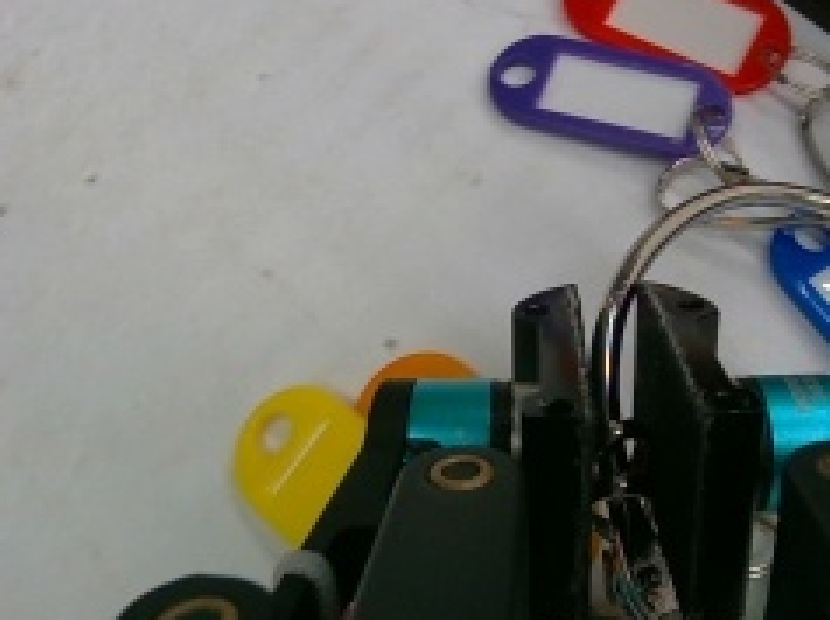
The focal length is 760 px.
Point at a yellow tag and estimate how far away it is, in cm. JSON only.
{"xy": [295, 457], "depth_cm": 12.1}
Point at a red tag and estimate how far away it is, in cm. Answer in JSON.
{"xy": [681, 12], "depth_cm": 15.4}
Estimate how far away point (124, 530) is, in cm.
12.2
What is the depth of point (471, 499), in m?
0.066
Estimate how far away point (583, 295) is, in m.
0.136
